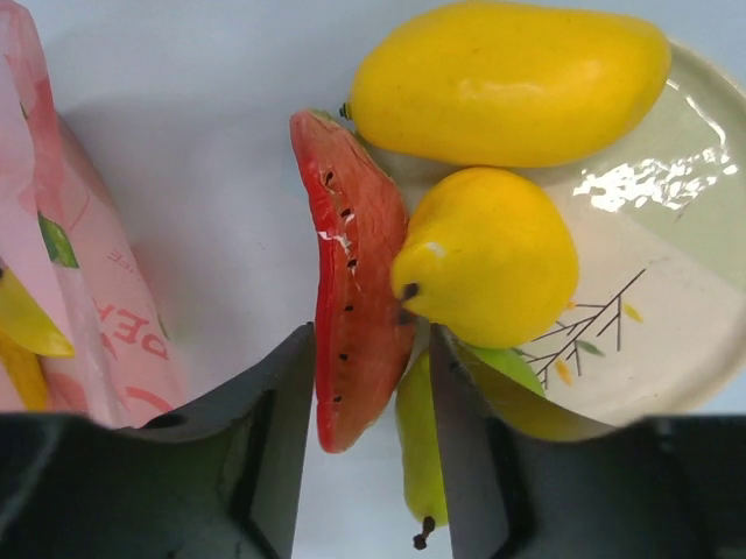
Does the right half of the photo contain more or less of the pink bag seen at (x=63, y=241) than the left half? less
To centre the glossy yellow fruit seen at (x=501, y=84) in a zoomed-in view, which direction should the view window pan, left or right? right
